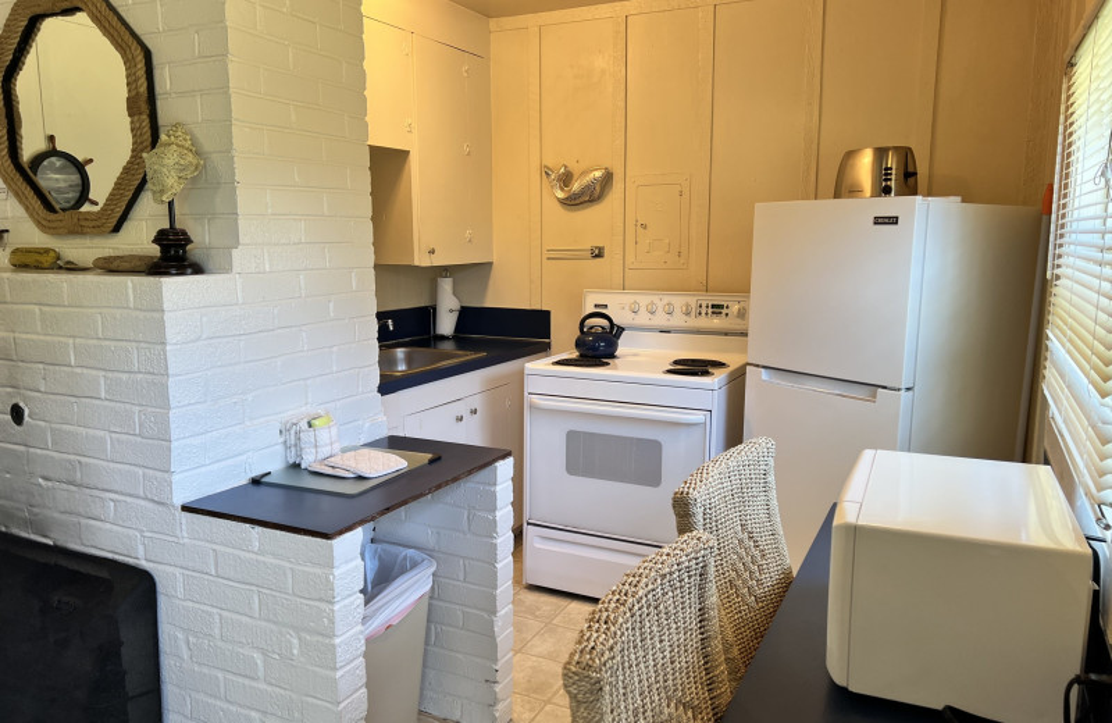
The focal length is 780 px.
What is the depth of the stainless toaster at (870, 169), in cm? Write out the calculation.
Edges: (835, 176), (918, 172)
Actual span ≈ 28.3 cm
Span in the image = sqrt((918 - 835)^2 + (176 - 172)^2) = 83 px
Depth = focal length * actual span / span in the image = 780 * 28.3 / 83 = 266.0 cm
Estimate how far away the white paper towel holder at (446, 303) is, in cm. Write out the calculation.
Edges: (446, 270), (443, 337)
Actual span ≈ 33.7 cm
Span in the image = sqrt((446 - 443)^2 + (337 - 270)^2) = 67 px
Depth = focal length * actual span / span in the image = 780 * 33.7 / 67 = 392.3 cm
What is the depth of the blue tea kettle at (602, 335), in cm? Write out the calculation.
Edges: (576, 335), (622, 335)
Actual span ≈ 18.9 cm
Span in the image = 622 - 576 = 46 px
Depth = focal length * actual span / span in the image = 780 * 18.9 / 46 = 320.5 cm
